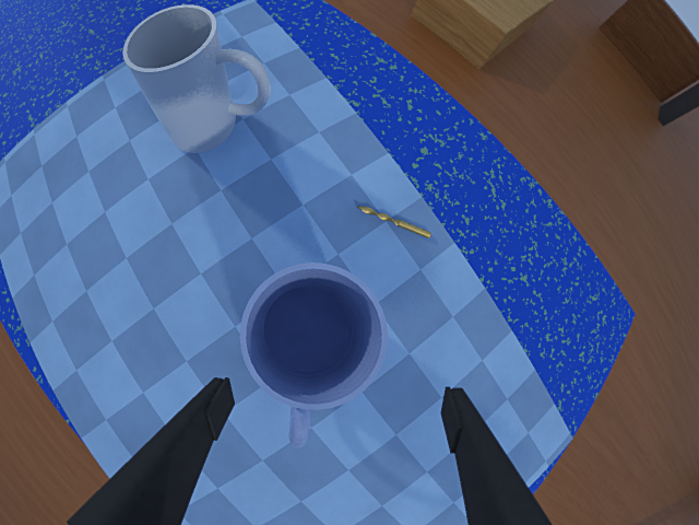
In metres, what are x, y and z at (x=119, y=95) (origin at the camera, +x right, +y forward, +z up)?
(-0.239, 0.269, 0.172)

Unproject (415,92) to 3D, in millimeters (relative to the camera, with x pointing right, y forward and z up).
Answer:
(68, 322, 177)

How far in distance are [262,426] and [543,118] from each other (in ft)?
4.609

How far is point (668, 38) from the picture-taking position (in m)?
1.069

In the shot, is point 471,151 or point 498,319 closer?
point 498,319

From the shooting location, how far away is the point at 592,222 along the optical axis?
1087 millimetres

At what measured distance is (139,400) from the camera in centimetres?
23.3

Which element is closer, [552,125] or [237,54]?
[237,54]

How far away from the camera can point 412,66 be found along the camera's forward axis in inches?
12.93

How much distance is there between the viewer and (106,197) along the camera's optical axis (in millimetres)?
254

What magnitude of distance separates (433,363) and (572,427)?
202 millimetres

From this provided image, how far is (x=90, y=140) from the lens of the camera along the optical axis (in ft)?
0.846

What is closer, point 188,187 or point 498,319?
point 188,187

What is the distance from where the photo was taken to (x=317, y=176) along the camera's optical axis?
0.289 meters

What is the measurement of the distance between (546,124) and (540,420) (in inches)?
49.04

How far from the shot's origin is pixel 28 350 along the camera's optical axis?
21.7 centimetres

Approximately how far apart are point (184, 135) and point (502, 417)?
0.379 m
